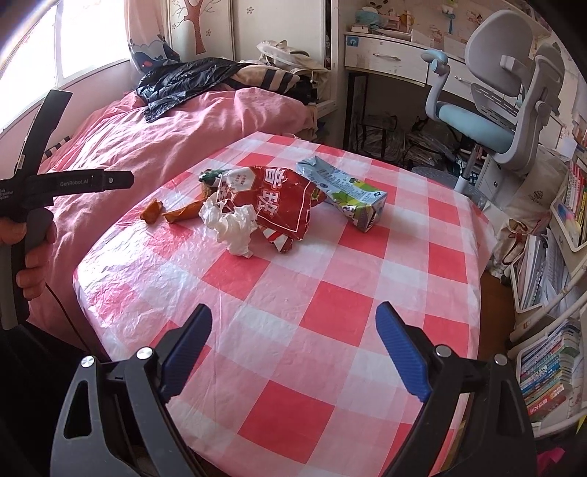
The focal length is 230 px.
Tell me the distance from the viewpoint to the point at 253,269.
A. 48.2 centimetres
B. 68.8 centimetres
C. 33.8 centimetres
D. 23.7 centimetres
D.
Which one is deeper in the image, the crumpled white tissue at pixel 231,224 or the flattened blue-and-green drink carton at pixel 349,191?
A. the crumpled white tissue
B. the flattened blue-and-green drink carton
B.
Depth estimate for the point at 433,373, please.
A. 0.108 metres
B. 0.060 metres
B.
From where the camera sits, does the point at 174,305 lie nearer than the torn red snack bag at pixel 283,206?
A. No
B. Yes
B.
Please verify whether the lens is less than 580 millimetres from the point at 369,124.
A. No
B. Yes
A.
